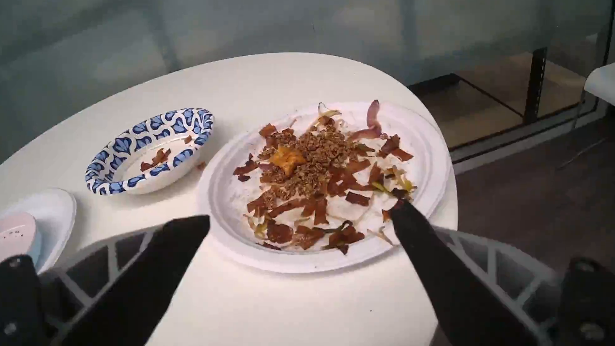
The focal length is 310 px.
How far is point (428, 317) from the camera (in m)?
0.18
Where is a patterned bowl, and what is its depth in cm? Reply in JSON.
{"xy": [182, 131], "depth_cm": 46.0}
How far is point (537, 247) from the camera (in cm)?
89.4
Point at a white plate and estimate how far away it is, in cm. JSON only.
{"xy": [224, 196], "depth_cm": 32.6}
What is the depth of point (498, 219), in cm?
102.7
